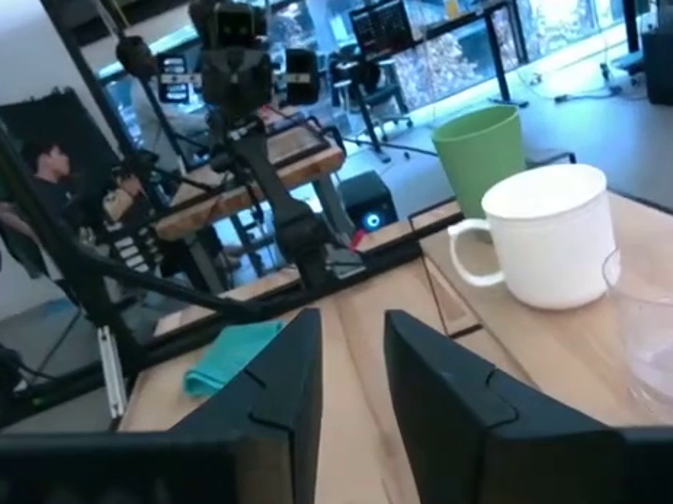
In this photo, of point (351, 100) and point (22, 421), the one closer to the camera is point (22, 421).
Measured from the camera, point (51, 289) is 4.29m away.
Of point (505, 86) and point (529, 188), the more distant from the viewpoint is point (505, 86).
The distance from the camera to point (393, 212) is 2.39m.
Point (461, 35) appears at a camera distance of 4.66m.
